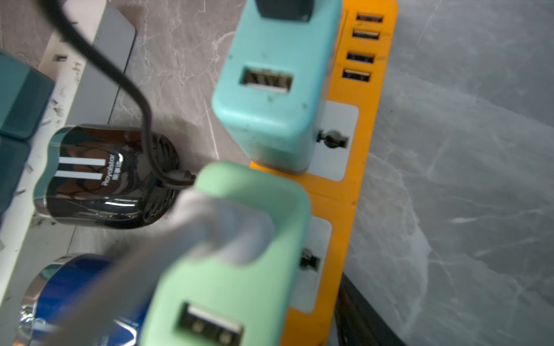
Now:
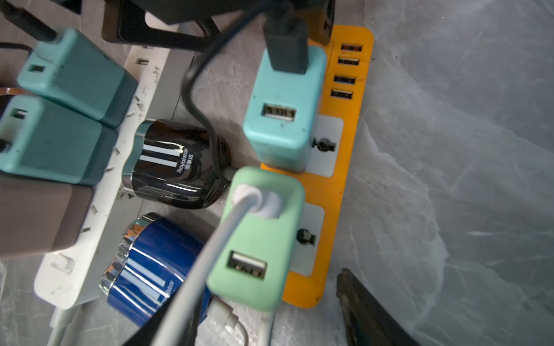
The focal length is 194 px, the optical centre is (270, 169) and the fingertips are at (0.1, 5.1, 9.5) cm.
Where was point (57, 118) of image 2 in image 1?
out of view
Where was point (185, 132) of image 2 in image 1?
[112, 135]
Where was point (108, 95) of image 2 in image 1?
[8, 100]
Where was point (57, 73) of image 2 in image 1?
out of view
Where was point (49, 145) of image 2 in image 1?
out of view
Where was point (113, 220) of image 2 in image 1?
[31, 254]
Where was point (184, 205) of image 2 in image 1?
[122, 226]
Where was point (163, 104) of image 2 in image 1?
[92, 107]
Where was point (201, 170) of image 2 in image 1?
[139, 179]
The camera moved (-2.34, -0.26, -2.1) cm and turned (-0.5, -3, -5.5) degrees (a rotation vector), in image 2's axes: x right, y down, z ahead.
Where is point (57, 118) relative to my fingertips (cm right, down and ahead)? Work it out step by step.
Same point in image 1: out of view, so can't triangulate
Estimated depth: about 11.3 cm
Right of the camera: about -12.4 cm
Down from the camera: about -2.7 cm
From the fingertips = (right, down, depth) - fingertips = (-12.4, -2.7, 11.3) - (0.1, 5.1, 9.5) = (-12.5, -7.8, 1.8) cm
Would the fingertips close on that exact spot? no
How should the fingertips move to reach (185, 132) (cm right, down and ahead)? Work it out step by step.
Same point in image 1: (112, 135)
Lens distortion: small
Corrected for the turn = (112, 135) rotated by (0.5, 3, 5.5) degrees = (132, 121)
Shift in x = 132 - 185 = -53 px
Pixels from centre = 132 - 270 = -138 px
Depth = (focal length * move right - pixels from centre * move ahead) / shift = (194 * (-2.34) - (-138) * (-2.1)) / (-53) = (-453.96 - 289.8) / (-53) = -743.76 / (-53) = 14.0 cm
Right of the camera: about -6.1 cm
Down from the camera: about -2.5 cm
From the fingertips = (right, down, depth) - fingertips = (-6.1, -2.5, 14.0) - (0.1, 5.1, 9.5) = (-6.2, -7.6, 4.5) cm
Would the fingertips close on that exact spot? no
